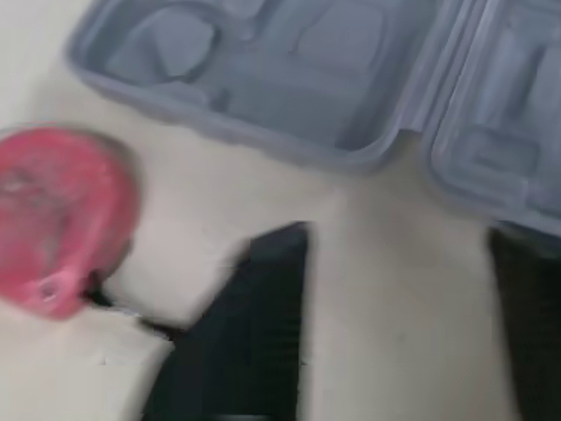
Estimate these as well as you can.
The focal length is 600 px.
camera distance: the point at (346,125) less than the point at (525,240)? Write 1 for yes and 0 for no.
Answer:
0
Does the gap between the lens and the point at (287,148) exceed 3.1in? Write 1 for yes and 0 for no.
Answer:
1
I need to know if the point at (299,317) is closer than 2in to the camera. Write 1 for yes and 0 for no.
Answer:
0
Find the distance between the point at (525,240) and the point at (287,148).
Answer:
Best guess: 4.9in.
